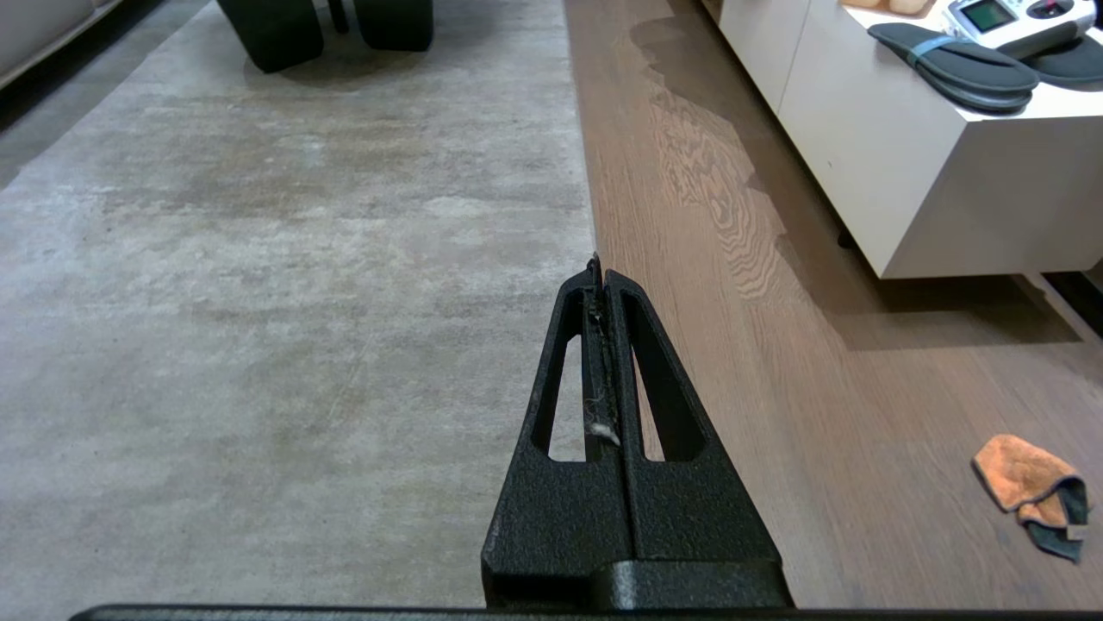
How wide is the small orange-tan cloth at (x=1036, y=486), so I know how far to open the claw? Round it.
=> About 10 centimetres.
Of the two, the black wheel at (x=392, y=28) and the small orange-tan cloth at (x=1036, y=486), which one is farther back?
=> The black wheel.
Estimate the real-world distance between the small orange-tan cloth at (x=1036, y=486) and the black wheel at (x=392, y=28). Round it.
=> About 196 centimetres.
